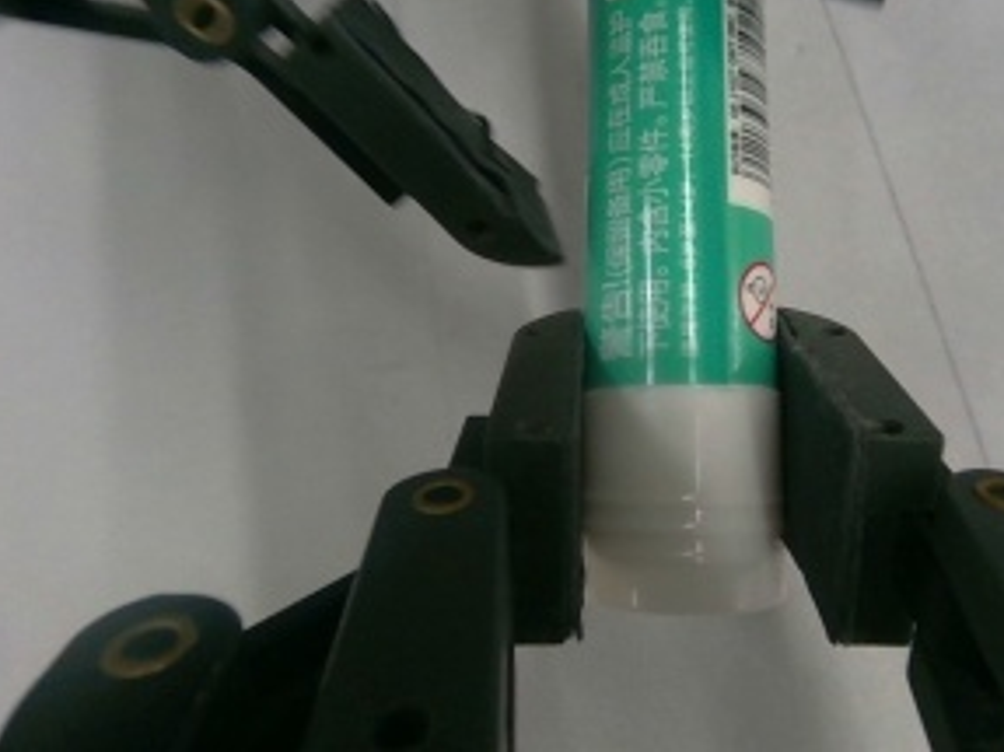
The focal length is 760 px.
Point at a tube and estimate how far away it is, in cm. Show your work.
Location: (680, 281)
Endpoints: (589, 262), (771, 262)
Apparent size = 771 - 589 = 182 px
True size ≈ 1.9 cm
Distance = focal length × true size / apparent size = 760 × 1.9 / 182 = 7.9 cm
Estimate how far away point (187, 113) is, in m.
0.168
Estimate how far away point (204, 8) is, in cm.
8.0
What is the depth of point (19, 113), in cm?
17.4
